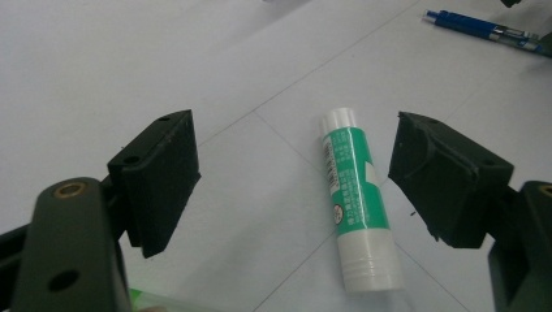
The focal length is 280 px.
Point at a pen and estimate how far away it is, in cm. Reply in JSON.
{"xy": [468, 25], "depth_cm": 23.1}
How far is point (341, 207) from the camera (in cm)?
13.6
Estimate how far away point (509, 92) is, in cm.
20.5
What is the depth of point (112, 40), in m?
0.226
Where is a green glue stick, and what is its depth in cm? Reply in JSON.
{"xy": [370, 265], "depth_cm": 12.0}
